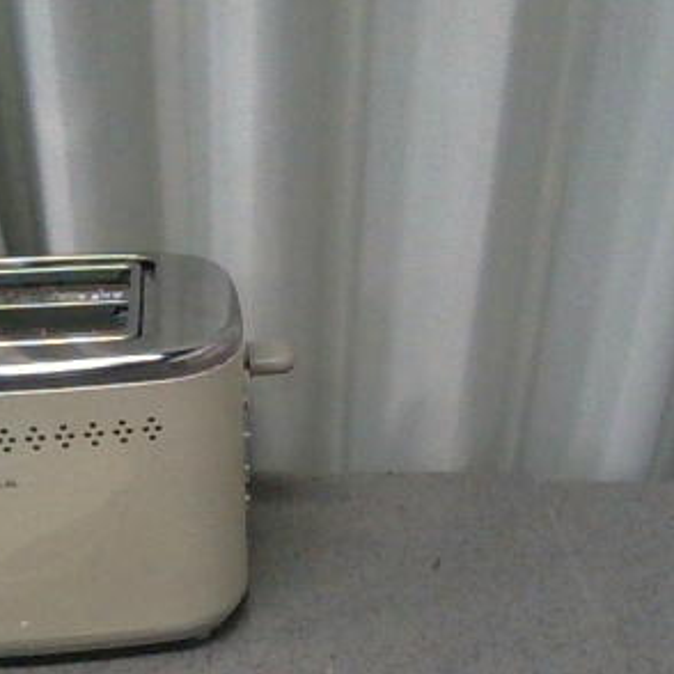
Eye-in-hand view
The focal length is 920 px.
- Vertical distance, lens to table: 35 cm
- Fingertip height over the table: 28 cm
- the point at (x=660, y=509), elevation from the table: 0 cm
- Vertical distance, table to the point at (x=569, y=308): 11 cm
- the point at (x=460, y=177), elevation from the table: 21 cm
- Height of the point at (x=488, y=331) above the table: 11 cm
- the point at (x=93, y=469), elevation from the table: 13 cm
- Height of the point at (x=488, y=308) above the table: 13 cm
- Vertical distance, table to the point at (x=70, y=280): 18 cm
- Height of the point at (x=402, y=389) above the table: 6 cm
